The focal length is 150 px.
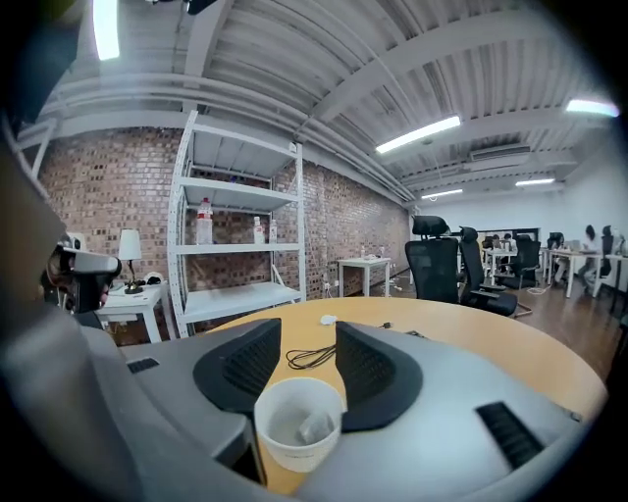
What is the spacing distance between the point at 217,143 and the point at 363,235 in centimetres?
261.4

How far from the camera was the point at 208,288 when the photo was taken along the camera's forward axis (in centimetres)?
116.5

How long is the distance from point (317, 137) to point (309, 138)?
4.17 inches

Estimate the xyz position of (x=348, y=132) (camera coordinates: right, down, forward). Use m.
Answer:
(0.547, -1.843, 1.976)

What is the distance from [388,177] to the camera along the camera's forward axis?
283.8 cm

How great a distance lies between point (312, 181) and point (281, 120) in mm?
920

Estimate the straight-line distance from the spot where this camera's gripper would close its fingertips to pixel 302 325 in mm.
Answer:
387

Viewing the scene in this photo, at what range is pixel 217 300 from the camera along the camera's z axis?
931 mm

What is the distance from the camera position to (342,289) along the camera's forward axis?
91.95 inches

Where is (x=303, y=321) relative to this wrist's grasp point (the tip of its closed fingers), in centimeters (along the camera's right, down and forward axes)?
(-2.9, 19.2, 36.2)

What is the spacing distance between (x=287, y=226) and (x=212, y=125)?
147.3cm

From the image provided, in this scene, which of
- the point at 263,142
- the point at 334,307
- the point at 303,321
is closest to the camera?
the point at 303,321

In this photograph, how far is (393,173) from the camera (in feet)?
10.40

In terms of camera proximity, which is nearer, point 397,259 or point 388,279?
point 388,279

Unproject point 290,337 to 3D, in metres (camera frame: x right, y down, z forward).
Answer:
(-0.065, 0.249, 0.373)

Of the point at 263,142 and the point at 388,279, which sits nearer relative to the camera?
the point at 263,142

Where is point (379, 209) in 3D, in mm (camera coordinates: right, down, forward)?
(1500, -908, 3212)

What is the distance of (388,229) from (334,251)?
197.6 centimetres

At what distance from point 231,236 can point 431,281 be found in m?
1.74

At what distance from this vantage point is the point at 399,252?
3887 mm

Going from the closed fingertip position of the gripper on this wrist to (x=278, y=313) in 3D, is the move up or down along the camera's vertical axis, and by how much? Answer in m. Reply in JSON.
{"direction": "down", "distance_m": 0.193}

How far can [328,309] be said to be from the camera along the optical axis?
1.814ft

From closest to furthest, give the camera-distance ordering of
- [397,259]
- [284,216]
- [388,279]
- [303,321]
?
[303,321], [284,216], [388,279], [397,259]

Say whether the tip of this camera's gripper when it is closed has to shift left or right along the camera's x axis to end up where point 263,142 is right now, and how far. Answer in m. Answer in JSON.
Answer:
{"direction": "left", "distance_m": 0.380}

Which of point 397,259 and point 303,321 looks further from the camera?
point 397,259

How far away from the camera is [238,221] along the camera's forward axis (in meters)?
1.39

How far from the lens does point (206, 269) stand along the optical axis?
116.4cm
